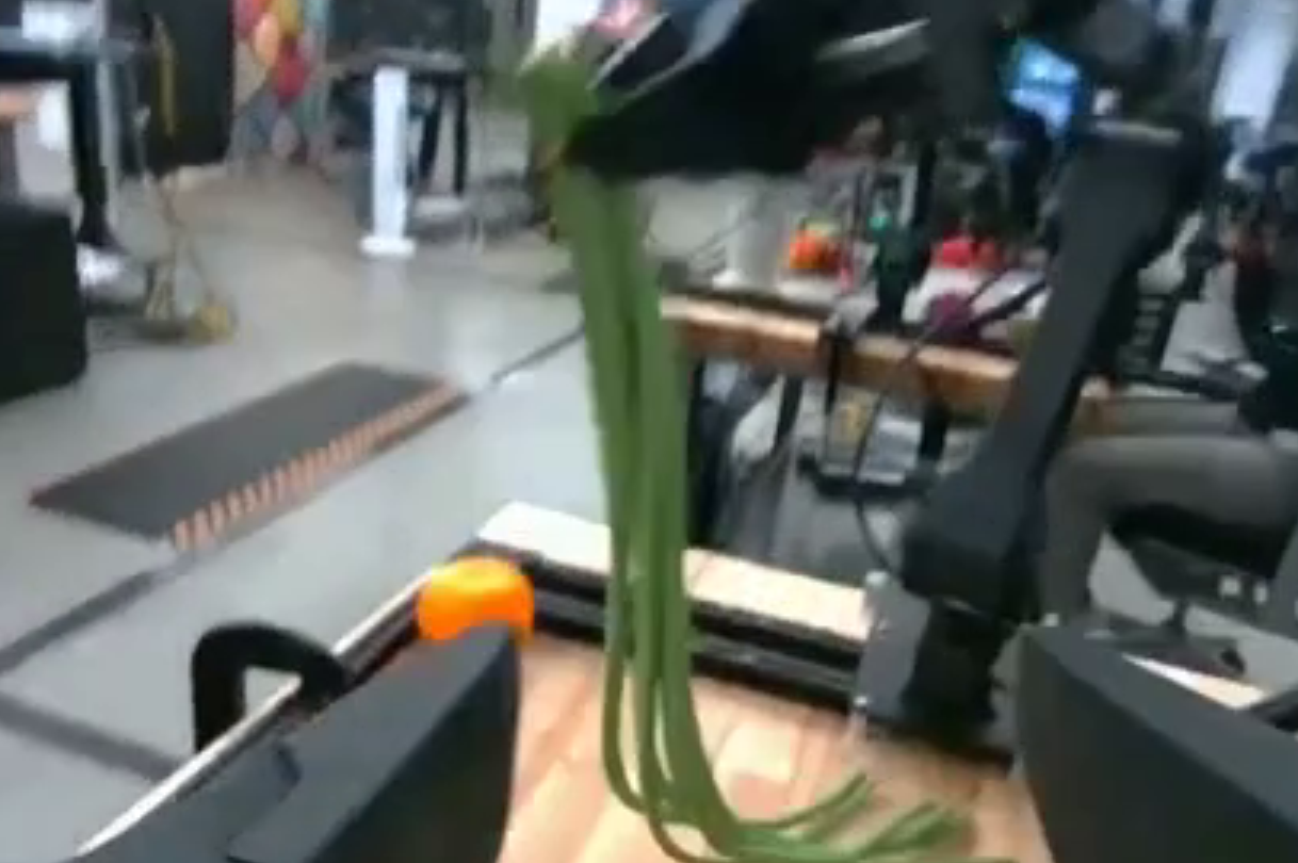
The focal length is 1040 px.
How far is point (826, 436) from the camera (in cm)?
282.8
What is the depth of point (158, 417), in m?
3.184
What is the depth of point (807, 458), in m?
2.844
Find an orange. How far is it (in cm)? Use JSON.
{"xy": [471, 596], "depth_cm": 69.5}
